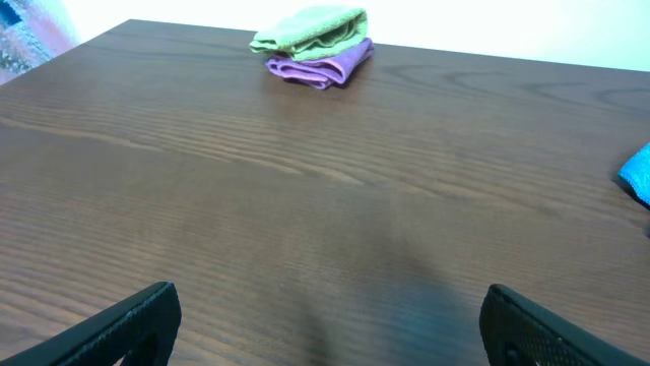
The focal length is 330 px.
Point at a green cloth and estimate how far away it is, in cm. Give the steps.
Location: (326, 29)
Edge pixels: (250, 45), (366, 22)
Size in the image = √((366 − 250)² + (45 − 22)²) = 118 px
Physical size ≈ 17.0 cm
Distance from the camera = focal length × physical size ÷ size in the image = 330 × 17.0 ÷ 118 = 47.5 cm
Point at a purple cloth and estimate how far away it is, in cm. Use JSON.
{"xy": [319, 72], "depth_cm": 43.9}
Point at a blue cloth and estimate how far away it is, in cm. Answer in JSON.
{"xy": [635, 171], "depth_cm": 31.4}
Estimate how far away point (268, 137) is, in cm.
37.8
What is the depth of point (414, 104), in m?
0.432
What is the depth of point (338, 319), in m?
0.230
